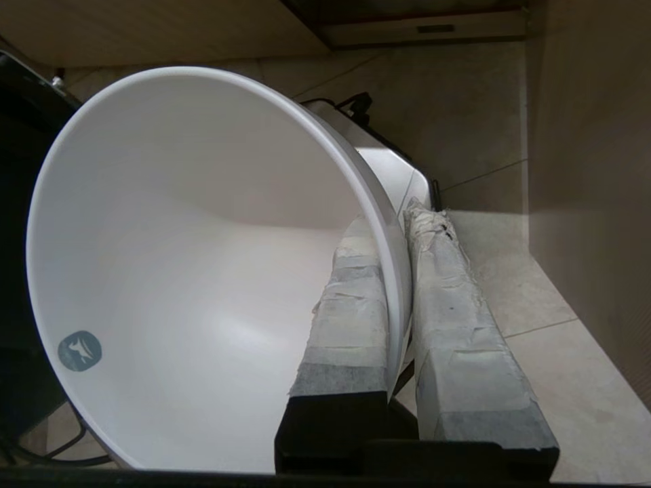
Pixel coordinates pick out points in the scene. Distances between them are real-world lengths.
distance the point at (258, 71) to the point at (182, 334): 0.94m
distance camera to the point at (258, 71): 1.04m
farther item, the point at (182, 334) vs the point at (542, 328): the point at (542, 328)
